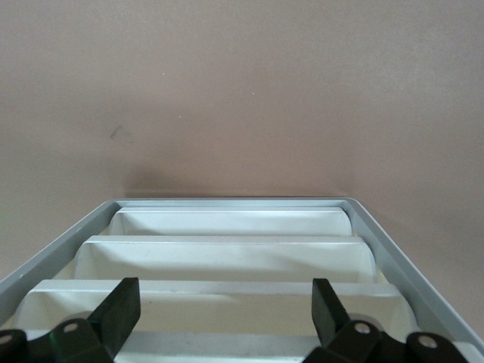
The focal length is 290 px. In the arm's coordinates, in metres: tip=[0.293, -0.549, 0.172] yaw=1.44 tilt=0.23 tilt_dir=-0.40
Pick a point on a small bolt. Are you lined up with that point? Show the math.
Small bolt: pixel (426, 340)
Going straight down, the gripper lands at: (225, 295)
Offset right in the image ≈ 0.075 m
Offset up in the image ≈ 0.029 m, ignoring height (the point only appears below the landing spot because of the viewpoint)
Image right, in the arm's axes = (cos(yaw), sin(yaw)) = (cos(1.44), sin(1.44)) = (0.130, 0.991)
Image up, in the arm's axes = (-sin(yaw), cos(yaw)) = (-0.991, 0.130)
Move = offset right × image right + offset up × image up = 0.075 × (0.130, 0.991) + 0.029 × (-0.991, 0.130) = (-0.019, 0.078) m
New position = tip + move = (0.293, -0.549) + (-0.019, 0.078) = (0.274, -0.471) m
Distance to move = √((-0.019)² + 0.078²) = 0.080 m
Lined up (within 0.02 m)? 0.080 ≥ 0.02, so no
